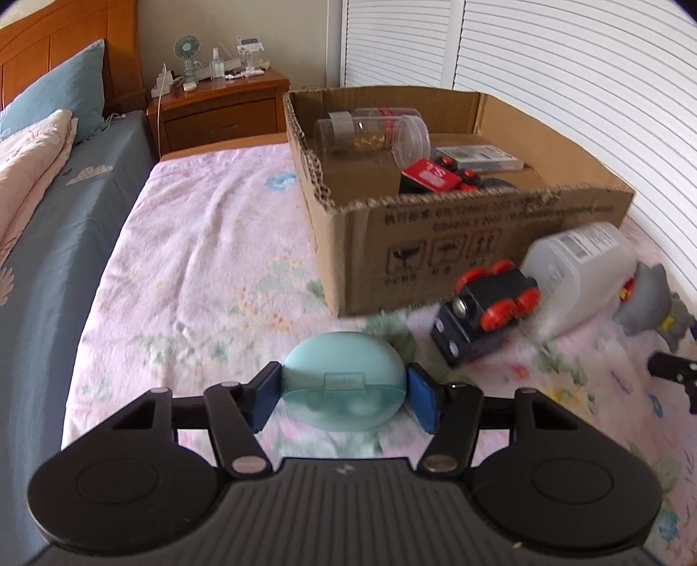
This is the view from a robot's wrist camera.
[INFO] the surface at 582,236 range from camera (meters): 0.151
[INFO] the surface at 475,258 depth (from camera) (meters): 0.172
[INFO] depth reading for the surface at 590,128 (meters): 0.378
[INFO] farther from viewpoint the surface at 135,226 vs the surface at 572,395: surface at 135,226
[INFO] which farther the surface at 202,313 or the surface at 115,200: surface at 115,200
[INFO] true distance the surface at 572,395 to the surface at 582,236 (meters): 0.094
